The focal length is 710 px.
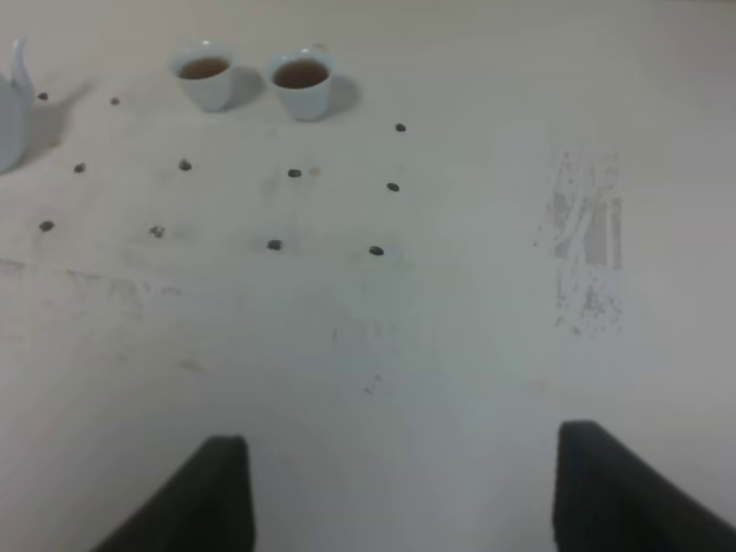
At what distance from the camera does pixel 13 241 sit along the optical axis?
1.699 ft

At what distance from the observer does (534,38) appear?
642 mm

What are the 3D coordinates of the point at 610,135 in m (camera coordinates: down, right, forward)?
(-0.108, 0.185, 0.550)

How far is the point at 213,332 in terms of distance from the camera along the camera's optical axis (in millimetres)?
454

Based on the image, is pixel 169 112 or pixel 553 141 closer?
pixel 553 141

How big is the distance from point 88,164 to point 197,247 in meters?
0.137

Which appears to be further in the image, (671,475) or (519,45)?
(519,45)

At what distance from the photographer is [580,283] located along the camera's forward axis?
1.510 ft

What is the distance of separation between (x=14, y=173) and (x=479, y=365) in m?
0.396

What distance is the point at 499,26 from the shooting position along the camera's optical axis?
2.158ft

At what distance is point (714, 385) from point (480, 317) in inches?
5.39

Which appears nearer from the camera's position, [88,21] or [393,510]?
[393,510]

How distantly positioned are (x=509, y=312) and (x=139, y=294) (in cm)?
24.4

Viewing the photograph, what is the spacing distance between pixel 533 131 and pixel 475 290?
0.166m

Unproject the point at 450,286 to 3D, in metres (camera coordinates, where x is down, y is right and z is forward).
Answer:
(0.007, 0.054, 0.466)

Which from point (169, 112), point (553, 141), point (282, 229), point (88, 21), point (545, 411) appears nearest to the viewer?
point (545, 411)

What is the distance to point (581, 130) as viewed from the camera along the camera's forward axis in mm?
556

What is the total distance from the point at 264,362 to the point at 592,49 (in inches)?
15.97

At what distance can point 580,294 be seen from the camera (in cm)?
45.4

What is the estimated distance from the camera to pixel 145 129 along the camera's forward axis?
0.592 meters

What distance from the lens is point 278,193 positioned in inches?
20.99

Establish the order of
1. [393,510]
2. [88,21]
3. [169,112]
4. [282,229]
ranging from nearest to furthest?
[393,510]
[282,229]
[169,112]
[88,21]

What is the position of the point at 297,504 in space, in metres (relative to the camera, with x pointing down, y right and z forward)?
(0.121, -0.038, 0.379)
